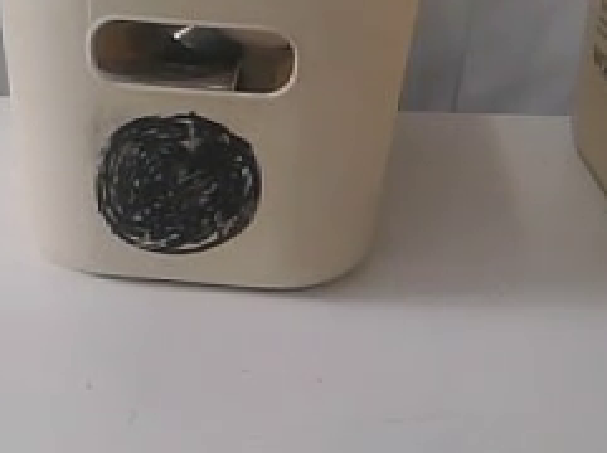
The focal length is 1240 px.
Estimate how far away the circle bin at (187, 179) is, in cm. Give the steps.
True size ≈ 18.7 cm
Edges: (5, 43), (405, 68)
Apparent size = √((405 − 5)² + (68 − 43)²) = 401 px
Depth = focal length × true size ÷ apparent size = 1240 × 18.7 ÷ 401 = 57.8 cm
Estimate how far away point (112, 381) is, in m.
0.531
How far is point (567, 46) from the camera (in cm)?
86.9
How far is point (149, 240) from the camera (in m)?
0.591
